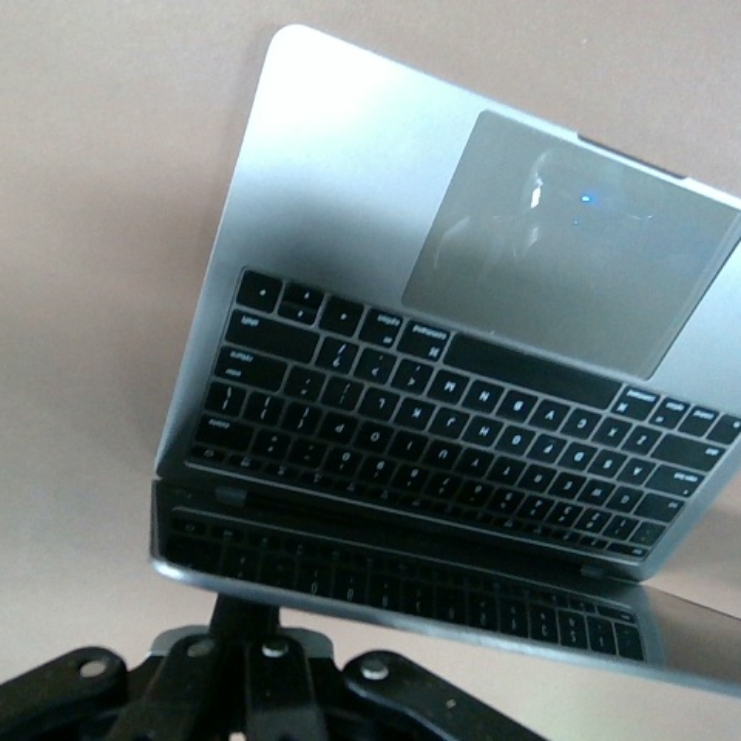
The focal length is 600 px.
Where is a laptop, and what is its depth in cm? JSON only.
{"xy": [477, 377], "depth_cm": 28.5}
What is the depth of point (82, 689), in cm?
10.3
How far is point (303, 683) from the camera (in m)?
0.106
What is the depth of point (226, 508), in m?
0.246
